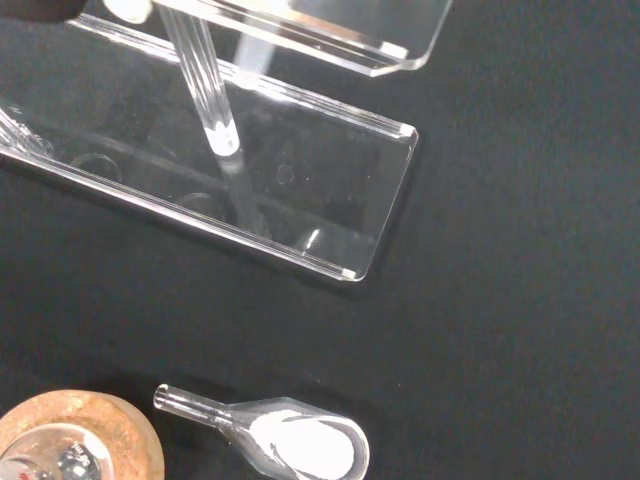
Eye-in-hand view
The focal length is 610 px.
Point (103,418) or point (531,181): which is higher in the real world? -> point (103,418)
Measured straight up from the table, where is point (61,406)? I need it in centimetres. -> 2.8
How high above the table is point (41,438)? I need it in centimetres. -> 4.2
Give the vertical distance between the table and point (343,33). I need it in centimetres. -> 18.2
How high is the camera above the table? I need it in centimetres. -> 31.7
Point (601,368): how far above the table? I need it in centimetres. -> 0.0
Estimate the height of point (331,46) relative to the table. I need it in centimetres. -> 18.1
